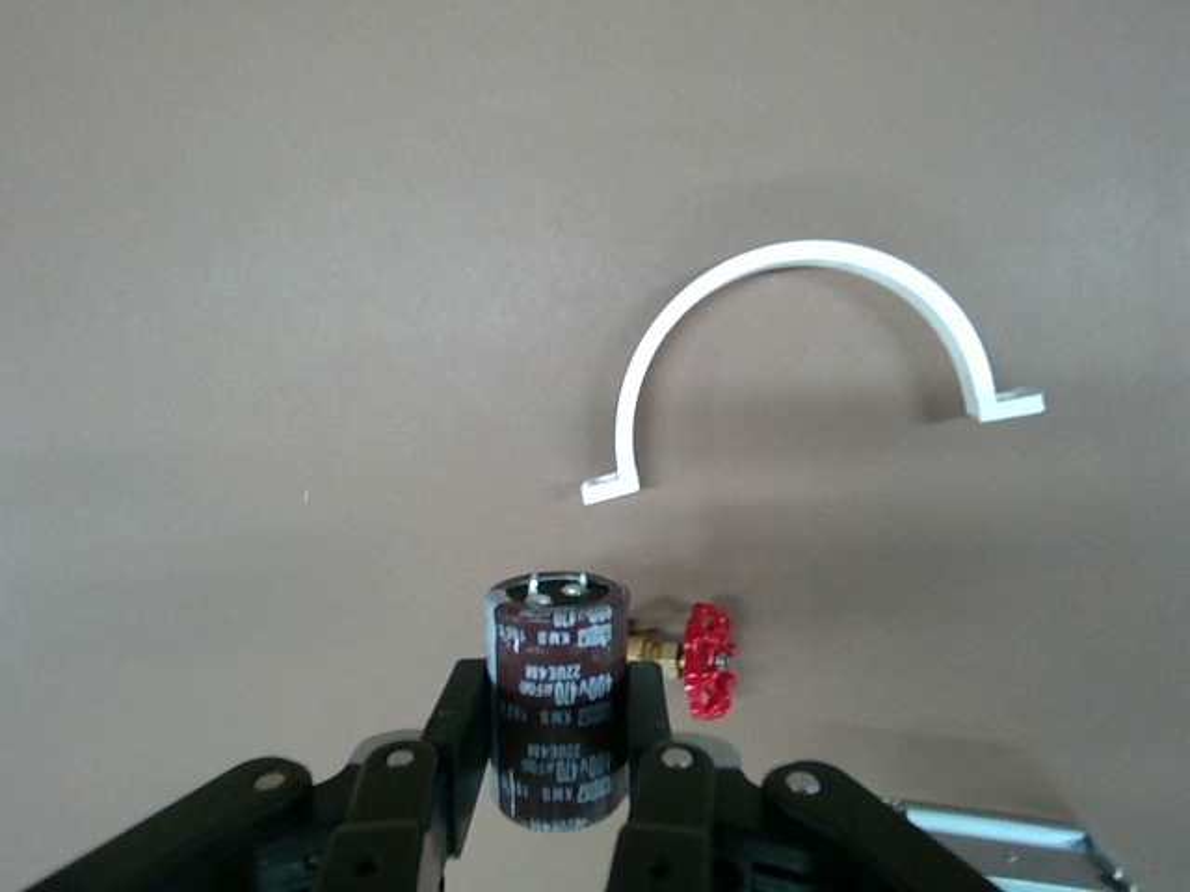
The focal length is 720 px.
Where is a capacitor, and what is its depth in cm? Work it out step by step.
Location: (555, 623)
Endpoints: (556, 573), (556, 829)
Span in the image = 829 − 573 = 256 px
Actual span ≈ 5.1 cm
Distance = focal length × actual span ÷ span in the image = 720 × 5.1 ÷ 256 = 14.3 cm
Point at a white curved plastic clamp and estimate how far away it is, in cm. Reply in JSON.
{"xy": [869, 264], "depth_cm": 29.6}
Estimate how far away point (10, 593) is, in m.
0.38
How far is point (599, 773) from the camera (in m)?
0.14
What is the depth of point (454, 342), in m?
0.34
